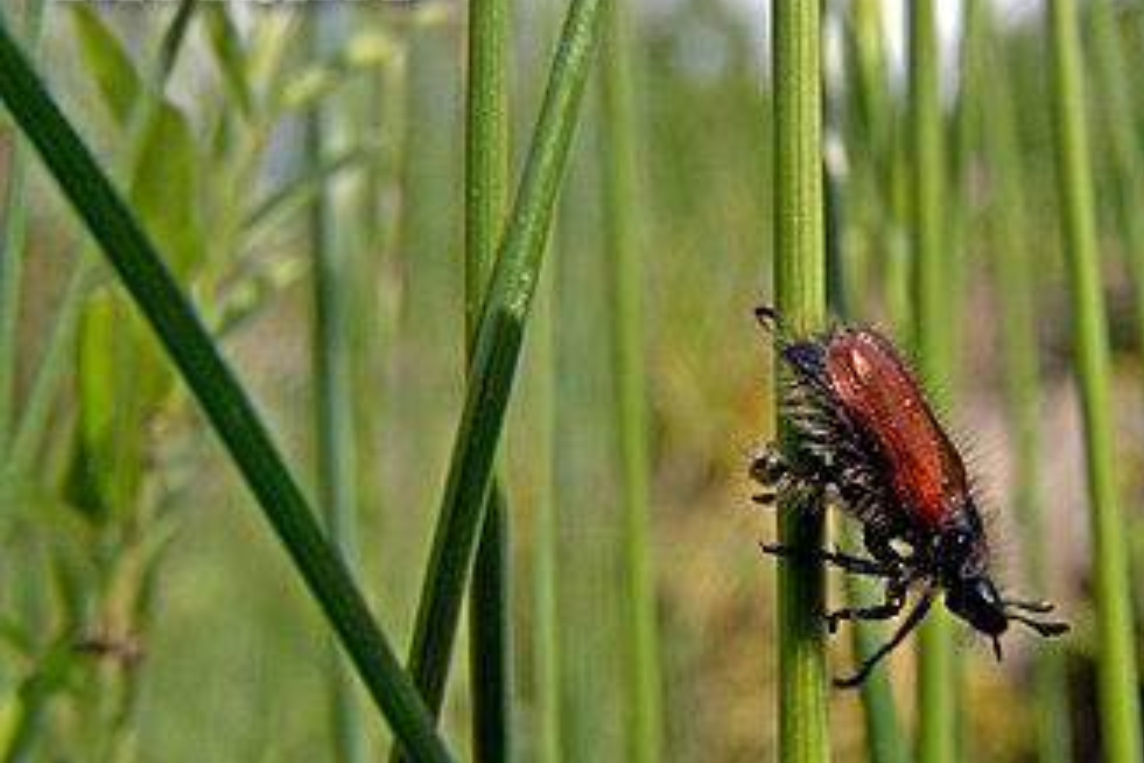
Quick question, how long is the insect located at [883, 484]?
About 0.013 metres.
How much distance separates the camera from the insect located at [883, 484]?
About 0.103 metres.
